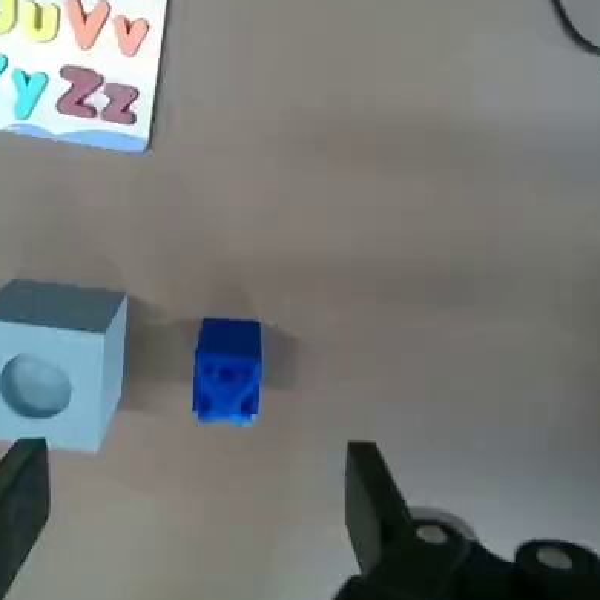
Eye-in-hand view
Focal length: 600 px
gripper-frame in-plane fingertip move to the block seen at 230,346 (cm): right: 0.4, then down: 4.1
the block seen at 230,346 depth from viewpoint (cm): 41.9
